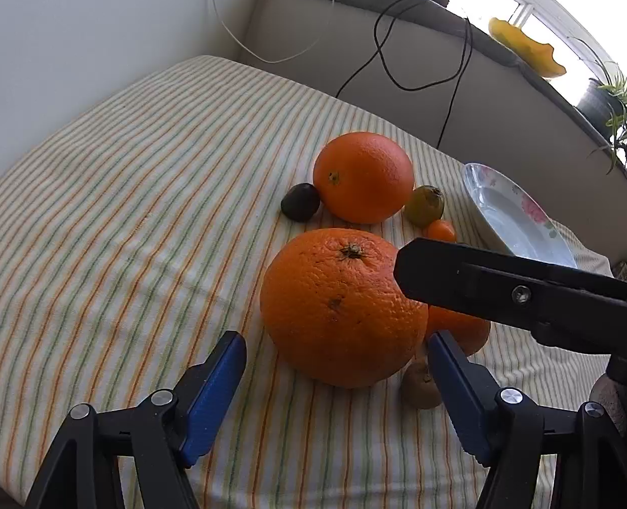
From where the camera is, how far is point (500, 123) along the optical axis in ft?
1.58

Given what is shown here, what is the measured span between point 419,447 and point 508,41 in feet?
2.17

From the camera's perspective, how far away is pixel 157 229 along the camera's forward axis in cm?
15.5

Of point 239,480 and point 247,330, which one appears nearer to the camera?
point 239,480

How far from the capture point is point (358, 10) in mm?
395

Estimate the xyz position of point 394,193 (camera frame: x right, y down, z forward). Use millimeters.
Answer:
(52, -39, 192)

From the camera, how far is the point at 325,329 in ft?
0.34

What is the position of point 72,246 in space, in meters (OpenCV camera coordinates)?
(-0.128, -0.004, 0.127)

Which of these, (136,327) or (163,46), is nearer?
(136,327)

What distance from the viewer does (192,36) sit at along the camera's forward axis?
0.30 meters

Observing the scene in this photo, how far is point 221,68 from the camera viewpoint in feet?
1.03

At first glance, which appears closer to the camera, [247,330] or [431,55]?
[247,330]

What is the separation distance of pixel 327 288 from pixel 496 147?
59.5 centimetres

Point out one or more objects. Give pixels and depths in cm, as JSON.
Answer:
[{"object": "striped cloth", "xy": [108, 201], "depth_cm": 15.4}, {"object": "plate", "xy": [541, 231], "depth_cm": 30.2}, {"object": "big orange", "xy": [342, 307], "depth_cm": 10.5}]

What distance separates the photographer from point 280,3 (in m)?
0.41

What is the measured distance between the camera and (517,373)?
17.1 cm

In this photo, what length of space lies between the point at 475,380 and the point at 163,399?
0.09m

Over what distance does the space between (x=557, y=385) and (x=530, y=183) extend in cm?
54.2
